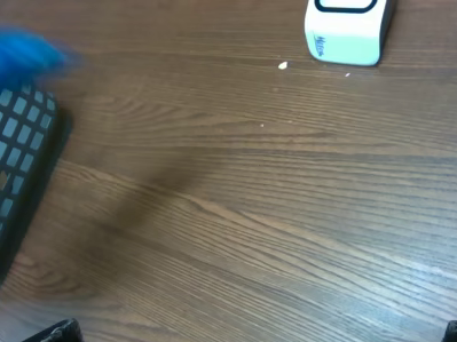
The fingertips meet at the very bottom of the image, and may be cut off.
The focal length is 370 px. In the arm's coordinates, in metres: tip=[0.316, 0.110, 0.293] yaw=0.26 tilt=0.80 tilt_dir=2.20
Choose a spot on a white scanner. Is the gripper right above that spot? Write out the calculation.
White scanner: pixel (346, 23)
Going straight down, the gripper lands at: (366, 327)
Error right in the image ≈ 0.007 m (measured in the arm's xy plane; from this camera angle, the point appears left of the landing spot)
Error up in the image ≈ 0.319 m
Image right, in the arm's axes = (cos(yaw), sin(yaw)) = (cos(0.26), sin(0.26)) = (0.966, 0.257)
Image up, in the arm's axes = (-sin(yaw), cos(yaw)) = (-0.257, 0.966)
Move = error right × image right + error up × image up = 0.007 × (0.966, 0.257) + 0.319 × (-0.257, 0.966) = (-0.075, 0.310) m
Goal = tip + move = (0.316, 0.110) + (-0.075, 0.310) = (0.241, 0.420) m
Length of the move = √((-0.075)² + 0.310²) = 0.319 m
Lined up (within 0.02 m)? 0.319 ≥ 0.02, so no
